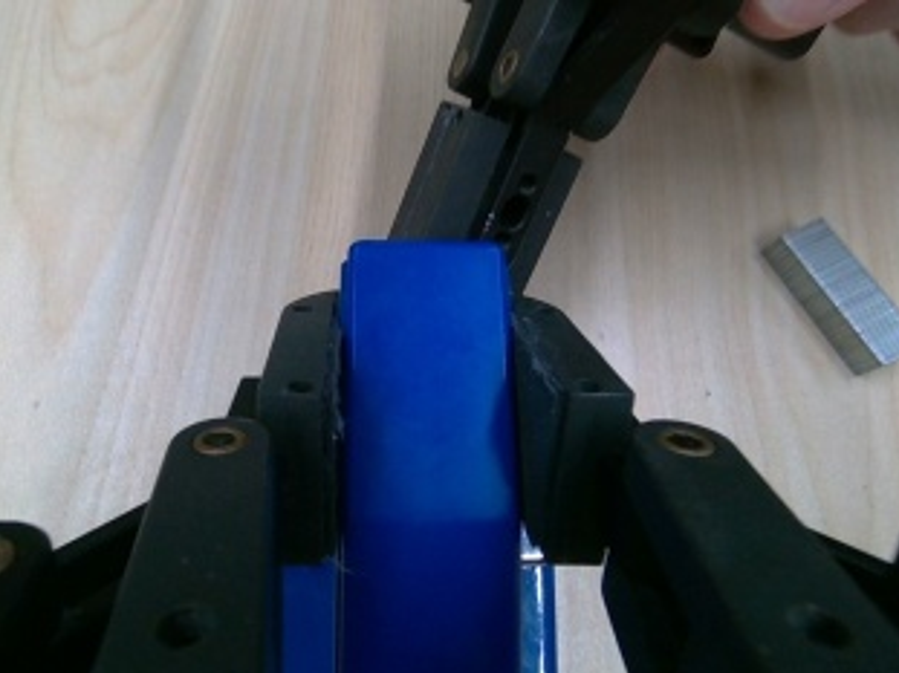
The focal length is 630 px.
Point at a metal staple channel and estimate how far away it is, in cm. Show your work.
Position in the image: (859, 319)
Endpoints: (792, 231), (891, 359)
Size in pixels = √((891 - 792)² + (359 - 231)²) = 162 px
Physical size ≈ 3.5 cm
Distance from the camera = focal length · physical size / size in pixels = 630 · 3.5 / 162 = 13.6 cm
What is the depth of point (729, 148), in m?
0.165
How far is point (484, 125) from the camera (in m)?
0.105
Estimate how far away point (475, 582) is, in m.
0.075
